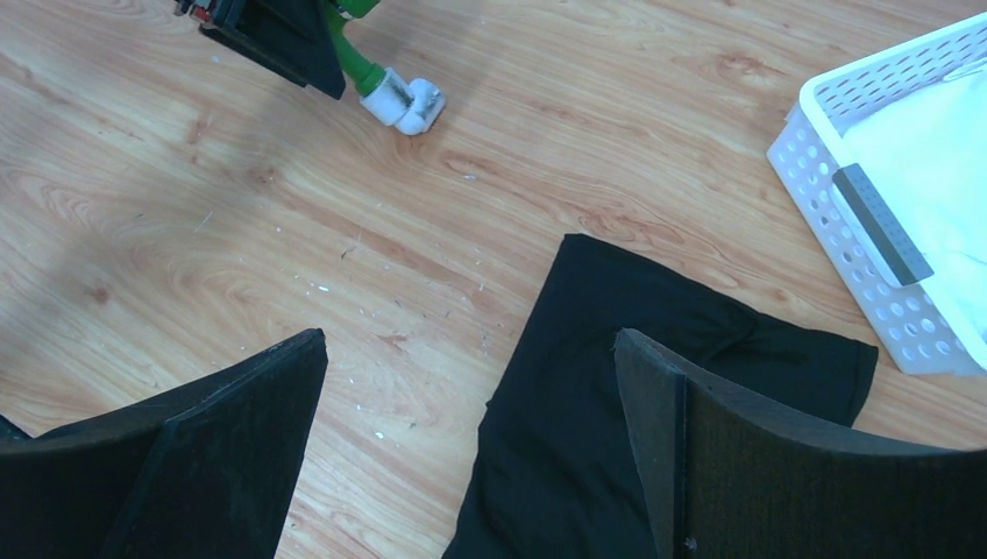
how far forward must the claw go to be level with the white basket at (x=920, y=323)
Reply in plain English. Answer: The white basket: 9.6 centimetres.
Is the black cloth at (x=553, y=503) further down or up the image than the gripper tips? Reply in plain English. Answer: The black cloth at (x=553, y=503) is further down in the image.
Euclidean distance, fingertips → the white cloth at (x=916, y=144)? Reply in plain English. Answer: 38.8 centimetres in a straight line.
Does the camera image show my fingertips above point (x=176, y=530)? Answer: Yes.
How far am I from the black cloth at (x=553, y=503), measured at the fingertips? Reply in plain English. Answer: That's about 21.4 centimetres.
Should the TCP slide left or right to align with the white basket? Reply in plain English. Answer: Right, that's it.
